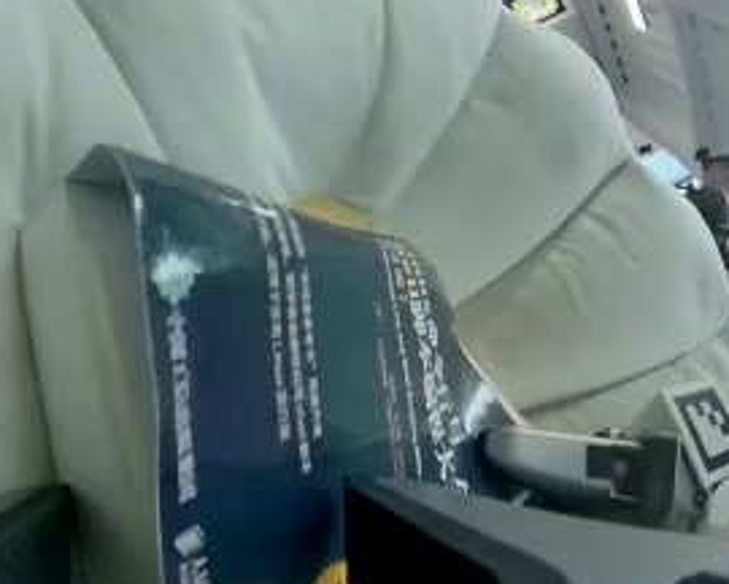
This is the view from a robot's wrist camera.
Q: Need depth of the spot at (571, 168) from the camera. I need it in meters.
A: 0.434 m from the camera.
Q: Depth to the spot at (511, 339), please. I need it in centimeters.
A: It's roughly 44.1 cm from the lens.
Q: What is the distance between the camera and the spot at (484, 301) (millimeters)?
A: The depth is 445 mm.
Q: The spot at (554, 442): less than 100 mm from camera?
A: Nope.
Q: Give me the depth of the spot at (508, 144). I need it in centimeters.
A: Maybe 39.3 cm.
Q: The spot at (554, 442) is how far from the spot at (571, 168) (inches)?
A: Looks like 12.4 in.
